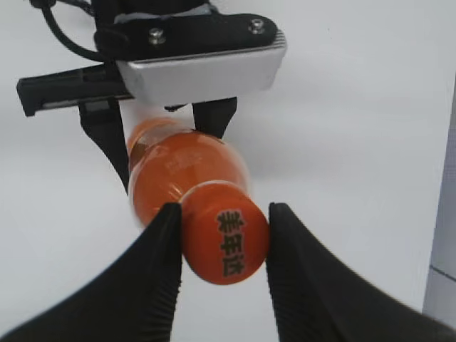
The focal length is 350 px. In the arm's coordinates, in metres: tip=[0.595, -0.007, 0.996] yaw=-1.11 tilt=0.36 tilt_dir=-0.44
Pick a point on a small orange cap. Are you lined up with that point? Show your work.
Small orange cap: pixel (225, 228)
Where the gripper would land: (226, 231)
Error right in the image ~ -0.004 m
Error up in the image ~ 0.008 m
Image right, in the arm's axes = (cos(yaw), sin(yaw)) = (cos(-1.11), sin(-1.11)) = (0.445, -0.896)
Image up, in the arm's axes = (-sin(yaw), cos(yaw)) = (0.896, 0.445)
Move = error right * image right + error up * image up = -0.004 * (0.445, -0.896) + 0.008 * (0.896, 0.445) = (0.005, 0.007) m
Target = tip + move = (0.595, -0.007) + (0.005, 0.007) = (0.600, 0.000) m
Distance to move = sqrt(0.005**2 + 0.007**2) = 0.009 m
Lined up (within 0.02 m)? 0.009 < 0.02, so yes
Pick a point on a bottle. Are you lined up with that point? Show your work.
Bottle: pixel (182, 165)
Where the gripper would land: (226, 231)
Error right in the image ~ -0.008 m
Error up in the image ~ 0.016 m
Image right, in the arm's axes = (cos(yaw), sin(yaw)) = (cos(-1.11), sin(-1.11)) = (0.445, -0.896)
Image up, in the arm's axes = (-sin(yaw), cos(yaw)) = (0.896, 0.445)
Move = error right * image right + error up * image up = -0.008 * (0.445, -0.896) + 0.016 * (0.896, 0.445) = (0.011, 0.014) m
Target = tip + move = (0.595, -0.007) + (0.011, 0.014) = (0.606, 0.007) m
Distance to move = sqrt(0.011**2 + 0.014**2) = 0.018 m
Lined up (within 0.02 m)? 0.018 < 0.02, so yes
